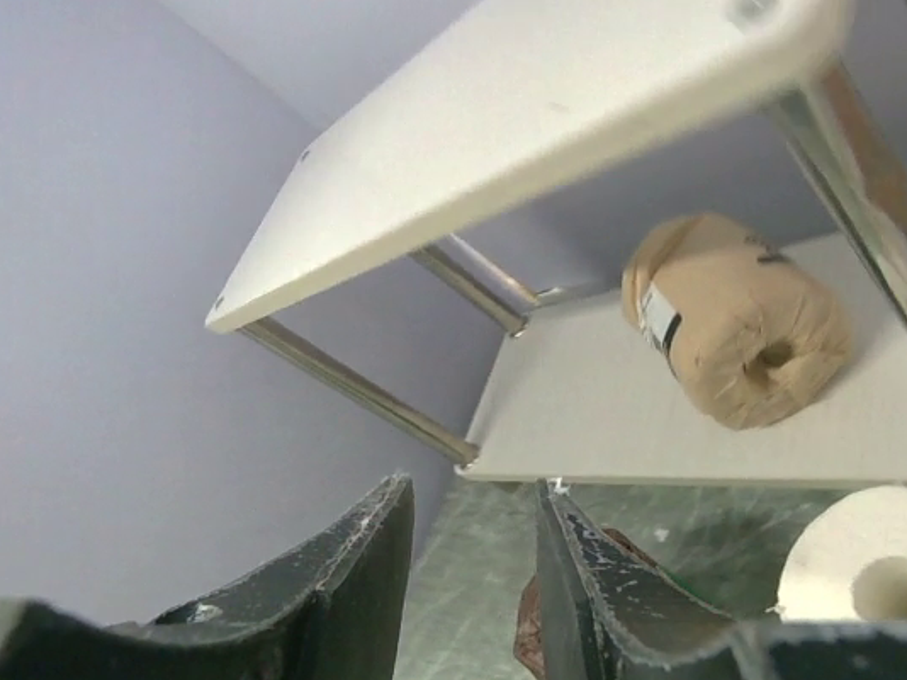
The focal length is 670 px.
To drag the tan paper-towel roll at (751,335) toward the middle of the image, which side of it do you hold, left or right? Answer: Left
If the white roll at (895,555) should be pushed away from the tan paper-towel roll at (751,335), do the fingers go on its left or right side in the camera image? Answer: Left
Reading the photo row by row from the bottom, which of the tan paper-towel roll at (751,335) or the white roll at (895,555) would you reach first? Answer: The white roll
